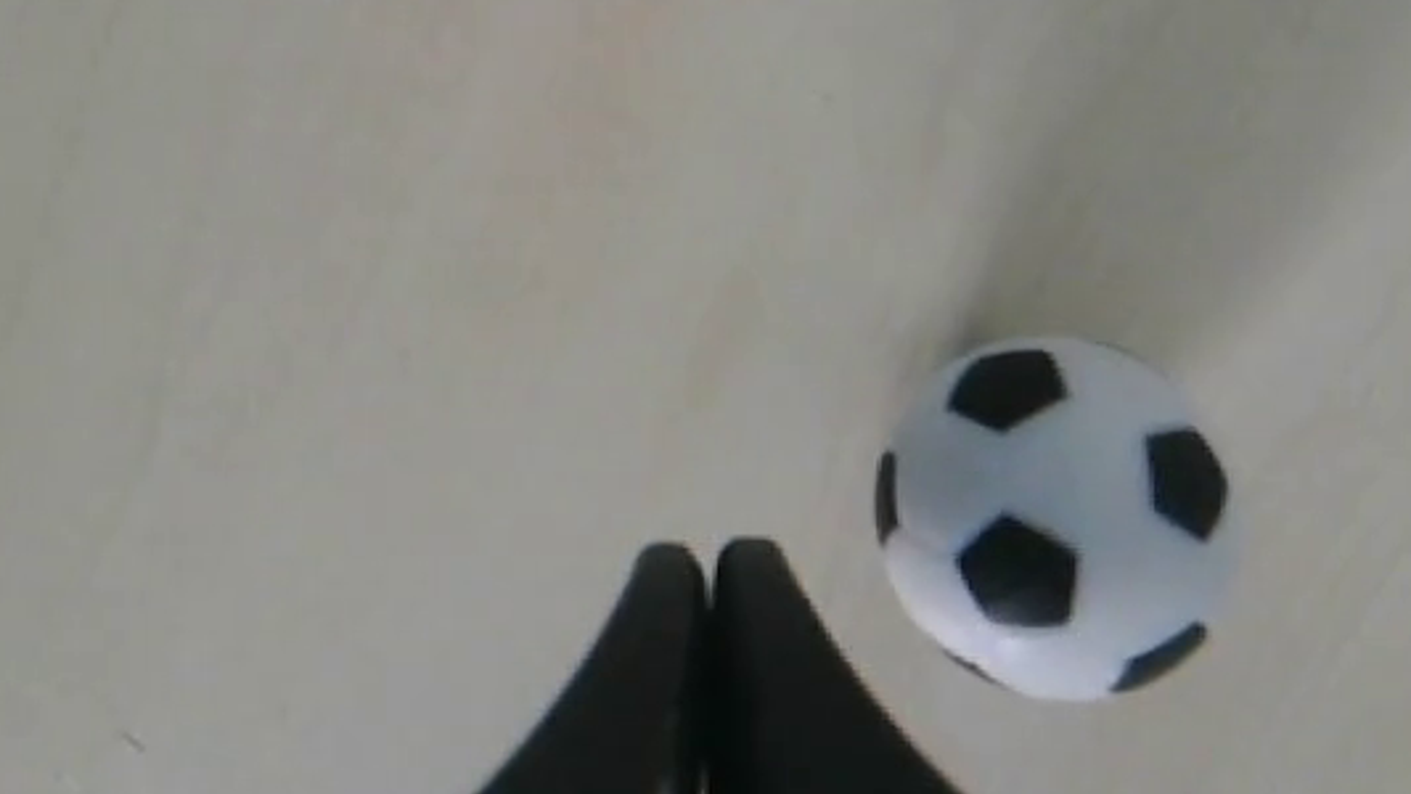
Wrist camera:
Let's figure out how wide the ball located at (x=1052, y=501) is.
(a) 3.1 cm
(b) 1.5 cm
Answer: (a) 3.1 cm
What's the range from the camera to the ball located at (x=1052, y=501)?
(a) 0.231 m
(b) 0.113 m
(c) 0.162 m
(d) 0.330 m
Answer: (b) 0.113 m
